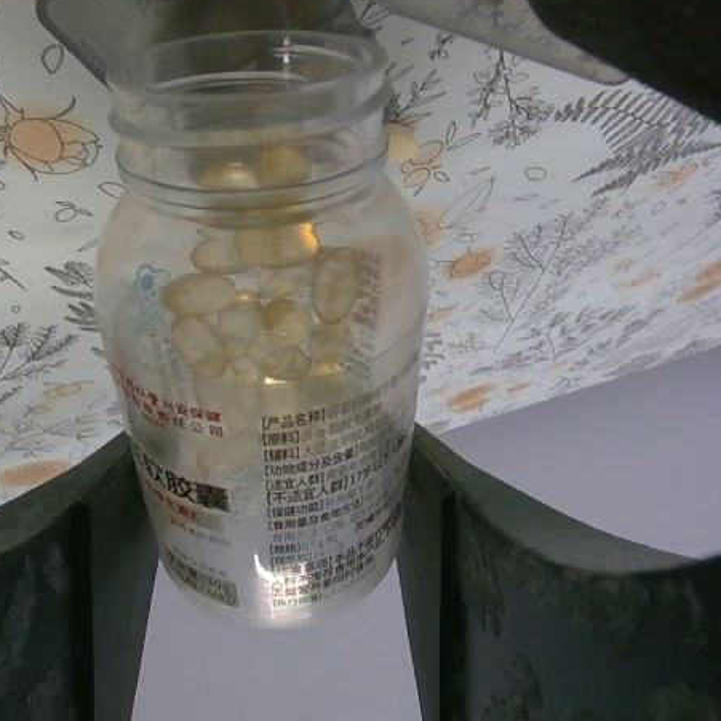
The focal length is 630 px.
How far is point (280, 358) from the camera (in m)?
0.08
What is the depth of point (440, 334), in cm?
32.0
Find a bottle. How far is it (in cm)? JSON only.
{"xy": [261, 266], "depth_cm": 7.3}
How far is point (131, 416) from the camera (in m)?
0.09
